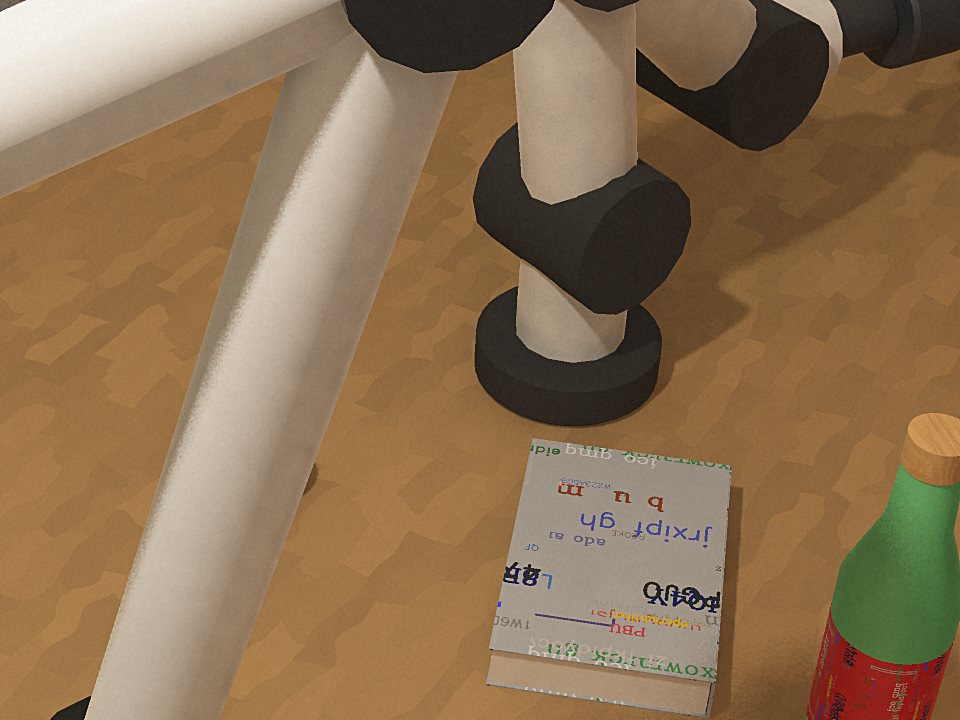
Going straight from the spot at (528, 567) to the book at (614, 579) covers 48mm.
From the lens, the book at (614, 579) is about 1013mm away.
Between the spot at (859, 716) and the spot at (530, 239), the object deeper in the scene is the spot at (530, 239).
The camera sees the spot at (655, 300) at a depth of 1275mm.
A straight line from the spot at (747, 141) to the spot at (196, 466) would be 660mm long.
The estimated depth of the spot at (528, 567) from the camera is 1017mm.
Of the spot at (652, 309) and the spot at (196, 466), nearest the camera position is the spot at (196, 466).
